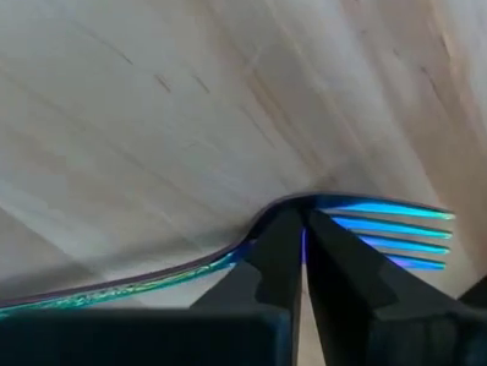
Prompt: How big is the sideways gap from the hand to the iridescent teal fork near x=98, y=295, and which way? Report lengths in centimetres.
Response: left: 5.3cm

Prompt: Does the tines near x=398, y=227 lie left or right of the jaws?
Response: right

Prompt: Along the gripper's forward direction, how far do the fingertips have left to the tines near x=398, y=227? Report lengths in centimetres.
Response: 1.7cm

